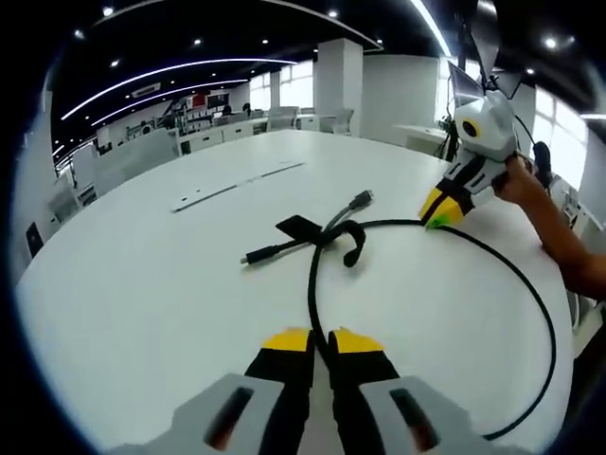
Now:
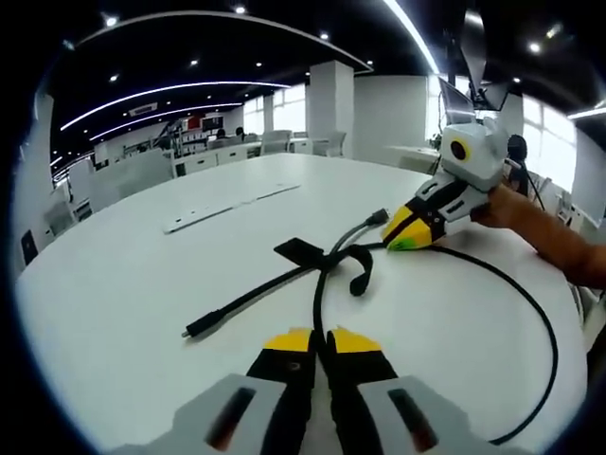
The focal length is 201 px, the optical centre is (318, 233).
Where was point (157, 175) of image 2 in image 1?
[162, 155]
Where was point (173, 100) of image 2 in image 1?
[177, 79]
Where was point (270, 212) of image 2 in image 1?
[273, 190]
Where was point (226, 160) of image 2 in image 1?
[232, 137]
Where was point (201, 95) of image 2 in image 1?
[205, 73]
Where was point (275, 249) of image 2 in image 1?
[276, 226]
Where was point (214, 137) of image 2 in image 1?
[219, 114]
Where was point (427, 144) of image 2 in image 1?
[436, 125]
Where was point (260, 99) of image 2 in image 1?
[267, 75]
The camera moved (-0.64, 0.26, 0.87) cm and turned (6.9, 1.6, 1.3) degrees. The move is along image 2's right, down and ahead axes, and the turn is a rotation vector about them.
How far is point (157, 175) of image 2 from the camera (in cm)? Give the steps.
In image 1: (162, 155)
Lens distortion: too large to triangulate
Estimated depth ~ 73.2 cm
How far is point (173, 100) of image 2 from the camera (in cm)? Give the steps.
In image 1: (177, 79)
Lens distortion: too large to triangulate
Estimated depth ~ 403.8 cm
